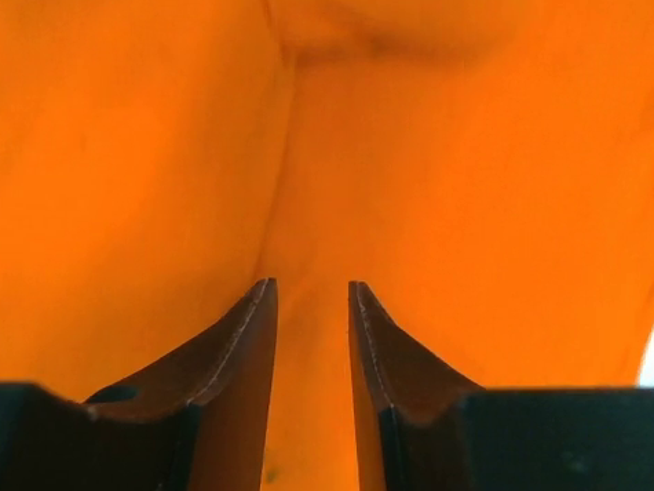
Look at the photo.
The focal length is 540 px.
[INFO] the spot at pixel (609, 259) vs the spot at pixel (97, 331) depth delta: 4.5 centimeters
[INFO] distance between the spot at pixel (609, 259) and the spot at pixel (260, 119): 14.8 centimeters
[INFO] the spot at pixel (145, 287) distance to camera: 17.0 centimeters
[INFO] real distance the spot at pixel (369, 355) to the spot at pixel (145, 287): 10.0 centimeters
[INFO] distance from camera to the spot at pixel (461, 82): 18.5 centimeters
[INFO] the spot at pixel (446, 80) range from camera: 18.4 centimeters
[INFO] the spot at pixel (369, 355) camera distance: 9.4 centimeters
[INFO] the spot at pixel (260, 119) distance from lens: 16.9 centimeters
